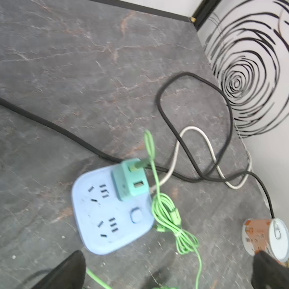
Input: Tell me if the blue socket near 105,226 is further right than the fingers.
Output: No.
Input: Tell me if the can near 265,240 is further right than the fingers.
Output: Yes.
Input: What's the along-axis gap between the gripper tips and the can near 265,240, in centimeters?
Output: 17.2 centimeters.
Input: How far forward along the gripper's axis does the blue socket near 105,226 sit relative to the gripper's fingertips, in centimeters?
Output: 9.5 centimeters.
